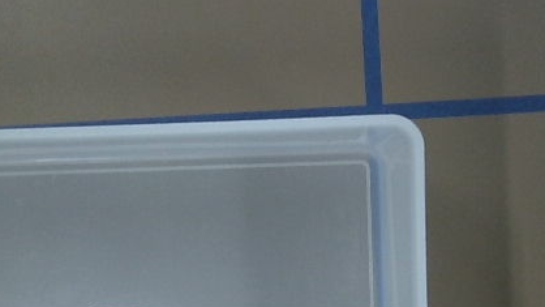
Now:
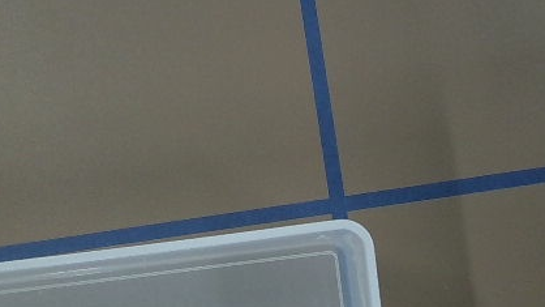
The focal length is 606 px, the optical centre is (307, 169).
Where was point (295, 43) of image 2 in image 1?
out of view
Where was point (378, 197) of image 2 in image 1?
[419, 109]
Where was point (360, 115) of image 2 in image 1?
[408, 18]
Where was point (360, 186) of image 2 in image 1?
[400, 94]
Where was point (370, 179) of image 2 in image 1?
[412, 89]
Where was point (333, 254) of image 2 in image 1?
[364, 163]
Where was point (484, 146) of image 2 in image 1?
[537, 64]
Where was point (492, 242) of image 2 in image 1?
[534, 166]
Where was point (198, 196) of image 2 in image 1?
[227, 91]
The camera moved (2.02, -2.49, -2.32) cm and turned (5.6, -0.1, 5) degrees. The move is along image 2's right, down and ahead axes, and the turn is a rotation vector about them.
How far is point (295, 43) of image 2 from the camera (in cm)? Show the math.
Match in image 1: out of view, so can't triangulate
Depth by eye: about 41.1 cm
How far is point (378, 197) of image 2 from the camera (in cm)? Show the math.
Match in image 1: (419, 109)
Lens distortion: small
Without the rotation = (419, 109) rotated by (-5.6, 0.1, -5) degrees = (416, 159)
Parallax in x = 416 - 378 = 38 px
Pixels from centre = 416 - 307 = 109 px
Depth = (focal length * move right - pixels from centre * move ahead) / parallax = (606 * 2.02 - 109 * (-2.32)) / 38 = (1224.12 - (-252.88)) / 38 = 1477 / 38 = 38.9 cm
